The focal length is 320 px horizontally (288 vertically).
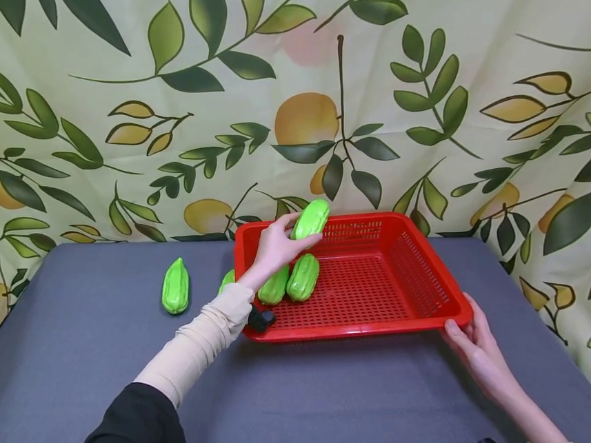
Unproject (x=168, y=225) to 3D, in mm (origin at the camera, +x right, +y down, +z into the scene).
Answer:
(-290, 9, 695)

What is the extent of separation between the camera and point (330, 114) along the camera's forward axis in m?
0.504

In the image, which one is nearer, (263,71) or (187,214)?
(263,71)

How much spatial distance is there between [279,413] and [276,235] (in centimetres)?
29.1

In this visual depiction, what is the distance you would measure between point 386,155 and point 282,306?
36.8 cm

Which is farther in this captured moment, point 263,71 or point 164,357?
point 263,71

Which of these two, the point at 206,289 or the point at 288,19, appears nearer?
the point at 288,19

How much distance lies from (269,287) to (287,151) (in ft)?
0.900

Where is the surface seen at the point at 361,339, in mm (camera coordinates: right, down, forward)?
(110, 223, 569)

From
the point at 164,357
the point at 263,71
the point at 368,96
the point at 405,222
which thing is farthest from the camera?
the point at 405,222

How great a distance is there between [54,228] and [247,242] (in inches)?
18.57

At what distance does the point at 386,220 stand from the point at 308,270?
198 mm

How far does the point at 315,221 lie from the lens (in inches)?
21.57

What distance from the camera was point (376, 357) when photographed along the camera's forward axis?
1.836 feet

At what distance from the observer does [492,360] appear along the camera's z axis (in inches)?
17.86

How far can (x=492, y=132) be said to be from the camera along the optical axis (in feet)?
1.880

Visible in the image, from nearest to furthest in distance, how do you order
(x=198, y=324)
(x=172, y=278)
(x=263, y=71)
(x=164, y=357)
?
(x=164, y=357) < (x=198, y=324) < (x=263, y=71) < (x=172, y=278)

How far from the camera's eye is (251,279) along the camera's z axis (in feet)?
1.418

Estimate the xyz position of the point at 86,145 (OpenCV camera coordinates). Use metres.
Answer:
(-0.352, -0.143, 0.493)

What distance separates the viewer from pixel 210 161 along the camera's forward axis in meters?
0.569

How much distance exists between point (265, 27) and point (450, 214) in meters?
0.535

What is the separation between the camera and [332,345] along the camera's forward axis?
565 mm

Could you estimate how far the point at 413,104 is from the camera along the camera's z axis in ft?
1.773
